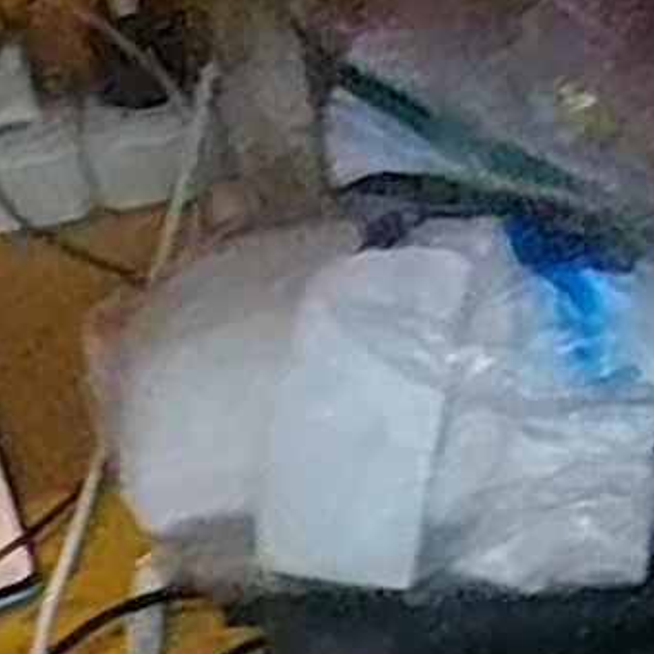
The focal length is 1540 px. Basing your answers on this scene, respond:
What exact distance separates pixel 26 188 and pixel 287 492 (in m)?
0.36

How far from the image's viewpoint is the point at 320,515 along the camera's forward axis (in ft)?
1.90

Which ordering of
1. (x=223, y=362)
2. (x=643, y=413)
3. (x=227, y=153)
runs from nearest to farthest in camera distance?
(x=643, y=413) < (x=223, y=362) < (x=227, y=153)

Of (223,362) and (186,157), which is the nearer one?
(223,362)

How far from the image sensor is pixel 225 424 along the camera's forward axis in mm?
600

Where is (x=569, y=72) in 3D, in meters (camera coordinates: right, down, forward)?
(0.101, -0.105, 0.650)

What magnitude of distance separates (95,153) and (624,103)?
34.6cm

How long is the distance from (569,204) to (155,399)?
0.616ft

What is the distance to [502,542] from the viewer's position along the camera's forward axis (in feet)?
1.89

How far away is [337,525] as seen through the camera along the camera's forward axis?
57.6 centimetres

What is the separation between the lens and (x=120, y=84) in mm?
876

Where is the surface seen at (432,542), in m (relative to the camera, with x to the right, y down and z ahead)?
(0.040, 0.082, 0.581)

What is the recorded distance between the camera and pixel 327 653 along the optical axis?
59.8 cm

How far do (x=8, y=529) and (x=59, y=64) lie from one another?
278 millimetres

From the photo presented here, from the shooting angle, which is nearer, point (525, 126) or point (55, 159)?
point (525, 126)

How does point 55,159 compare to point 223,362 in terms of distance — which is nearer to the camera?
point 223,362

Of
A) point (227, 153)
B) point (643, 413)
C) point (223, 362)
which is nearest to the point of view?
point (643, 413)

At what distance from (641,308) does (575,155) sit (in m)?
0.10

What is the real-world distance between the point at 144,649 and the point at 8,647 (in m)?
0.06

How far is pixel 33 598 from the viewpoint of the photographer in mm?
695

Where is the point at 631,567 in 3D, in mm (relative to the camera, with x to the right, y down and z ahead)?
(116, 91, 574)

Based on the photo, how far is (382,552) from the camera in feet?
1.86

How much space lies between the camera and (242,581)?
61.3 centimetres
